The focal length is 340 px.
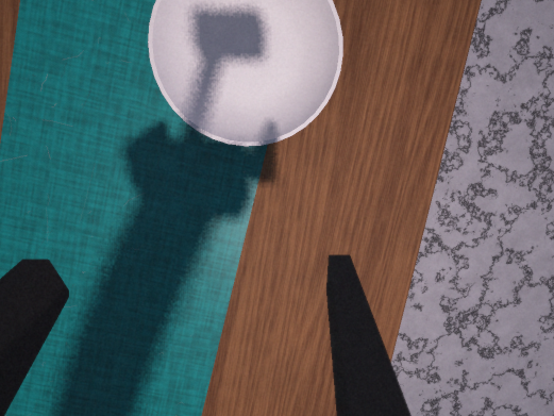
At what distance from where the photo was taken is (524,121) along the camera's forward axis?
3.308ft

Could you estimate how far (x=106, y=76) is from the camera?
286mm

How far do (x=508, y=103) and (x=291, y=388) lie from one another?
1.079 meters

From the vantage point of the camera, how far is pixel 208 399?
336 mm

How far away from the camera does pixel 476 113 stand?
3.298ft

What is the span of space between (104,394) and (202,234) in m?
0.179

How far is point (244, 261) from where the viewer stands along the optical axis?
31.3 centimetres

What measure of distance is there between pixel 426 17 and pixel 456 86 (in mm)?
63

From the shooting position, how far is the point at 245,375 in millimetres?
332

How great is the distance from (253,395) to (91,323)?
16.3cm

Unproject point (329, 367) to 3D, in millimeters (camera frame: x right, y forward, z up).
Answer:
(51, 330, -153)

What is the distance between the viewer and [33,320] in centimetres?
8.8

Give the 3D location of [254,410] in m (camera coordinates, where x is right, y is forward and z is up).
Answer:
(-0.020, 0.338, -0.195)

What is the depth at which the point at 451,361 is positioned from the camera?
1.146 meters
